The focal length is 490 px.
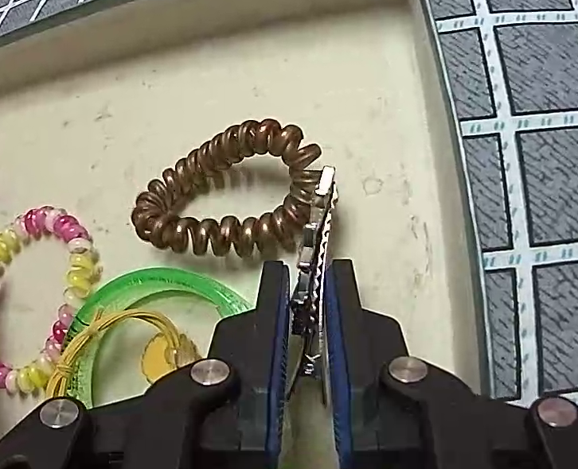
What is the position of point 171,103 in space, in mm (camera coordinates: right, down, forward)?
(-45, -49, 179)

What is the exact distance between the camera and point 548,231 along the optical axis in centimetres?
12.8

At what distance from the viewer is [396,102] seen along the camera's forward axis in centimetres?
15.3

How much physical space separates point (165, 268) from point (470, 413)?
4.38 inches

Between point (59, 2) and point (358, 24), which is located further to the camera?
point (59, 2)

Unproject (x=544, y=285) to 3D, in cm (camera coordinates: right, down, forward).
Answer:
(7.1, 1.7, 12.5)

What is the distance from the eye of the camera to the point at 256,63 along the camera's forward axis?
17.3 cm

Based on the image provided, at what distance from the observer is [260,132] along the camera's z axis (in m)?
0.141

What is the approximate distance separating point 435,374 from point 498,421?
15mm

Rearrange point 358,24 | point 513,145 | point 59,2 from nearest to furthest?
point 513,145 → point 358,24 → point 59,2

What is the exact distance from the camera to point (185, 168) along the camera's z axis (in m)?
0.151

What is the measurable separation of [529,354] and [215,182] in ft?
0.366

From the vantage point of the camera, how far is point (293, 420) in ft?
0.433

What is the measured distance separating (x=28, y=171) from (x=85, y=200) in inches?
1.63

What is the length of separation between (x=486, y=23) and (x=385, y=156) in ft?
0.215

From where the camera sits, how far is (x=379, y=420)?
77mm

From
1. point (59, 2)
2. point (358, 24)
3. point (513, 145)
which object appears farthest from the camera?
point (59, 2)

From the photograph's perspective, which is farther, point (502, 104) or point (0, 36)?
point (0, 36)

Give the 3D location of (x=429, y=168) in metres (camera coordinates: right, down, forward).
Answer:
(0.042, -0.019, 0.143)

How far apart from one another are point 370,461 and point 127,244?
0.119 metres

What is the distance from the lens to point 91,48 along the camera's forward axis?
186mm

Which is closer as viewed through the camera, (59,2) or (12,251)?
(12,251)

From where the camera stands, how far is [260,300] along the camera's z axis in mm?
103
